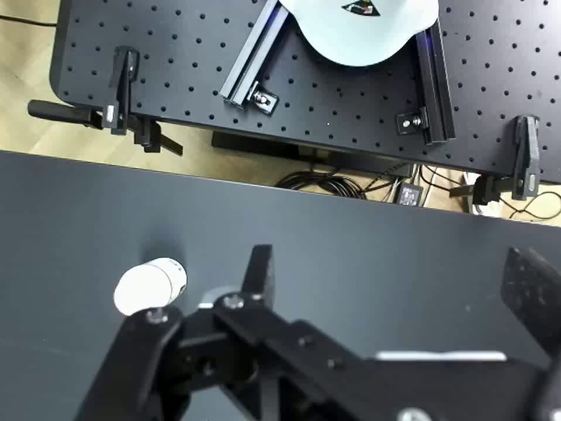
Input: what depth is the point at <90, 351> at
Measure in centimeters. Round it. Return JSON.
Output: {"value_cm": 56}
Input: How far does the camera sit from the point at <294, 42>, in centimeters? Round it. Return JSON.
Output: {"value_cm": 54}
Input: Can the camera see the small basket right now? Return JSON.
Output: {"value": false}
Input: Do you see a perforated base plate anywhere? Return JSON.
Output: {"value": true}
